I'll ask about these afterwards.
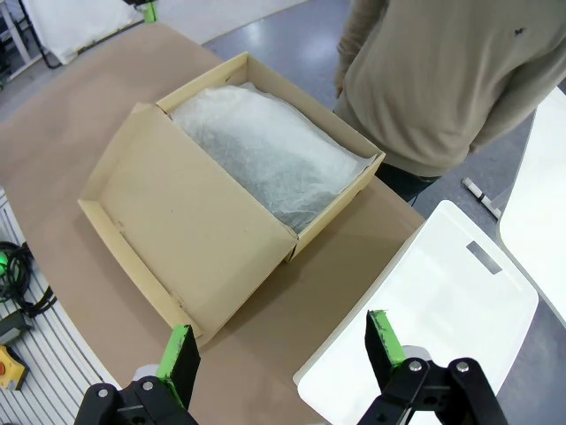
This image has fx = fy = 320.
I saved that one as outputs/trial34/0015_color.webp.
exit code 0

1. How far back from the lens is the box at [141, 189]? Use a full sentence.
The camera sees the box at [141, 189] at a depth of 49.2 centimeters.
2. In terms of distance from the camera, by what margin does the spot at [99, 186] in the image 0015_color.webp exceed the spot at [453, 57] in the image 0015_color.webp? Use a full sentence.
Behind the spot at [453, 57] in the image 0015_color.webp, at a greater camera distance, sits the spot at [99, 186] in the image 0015_color.webp, by 8.6 centimeters.
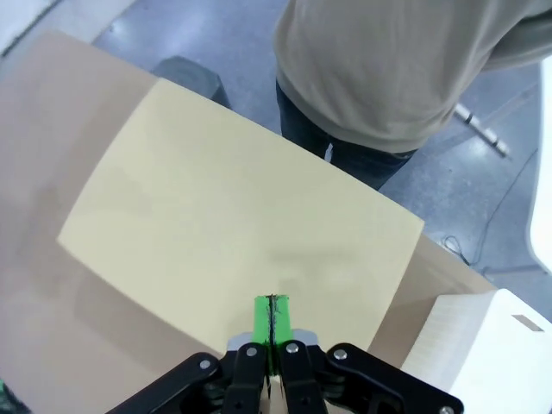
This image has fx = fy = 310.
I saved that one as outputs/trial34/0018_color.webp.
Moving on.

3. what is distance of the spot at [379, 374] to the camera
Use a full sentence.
The camera is separated from the spot at [379, 374] by 8.4 centimeters.
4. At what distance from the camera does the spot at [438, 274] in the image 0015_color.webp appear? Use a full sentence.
The estimated depth of the spot at [438, 274] in the image 0015_color.webp from the camera is 53.3 centimeters.
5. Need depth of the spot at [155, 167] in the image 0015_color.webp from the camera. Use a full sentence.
The camera is separated from the spot at [155, 167] in the image 0015_color.webp by 48.0 centimeters.
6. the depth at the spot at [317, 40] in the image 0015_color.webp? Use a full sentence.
Along the camera's viewing axis, the spot at [317, 40] in the image 0015_color.webp is 217.4 centimeters out.
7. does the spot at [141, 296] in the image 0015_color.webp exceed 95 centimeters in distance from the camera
No
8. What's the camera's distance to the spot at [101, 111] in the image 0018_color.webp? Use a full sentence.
The spot at [101, 111] in the image 0018_color.webp is at a depth of 43.2 centimeters.
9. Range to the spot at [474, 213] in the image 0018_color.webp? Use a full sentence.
The camera sees the spot at [474, 213] in the image 0018_color.webp at a depth of 140.9 centimeters.
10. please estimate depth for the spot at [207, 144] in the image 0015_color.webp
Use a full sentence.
In camera coordinates, the spot at [207, 144] in the image 0015_color.webp has a depth of 52.0 centimeters.
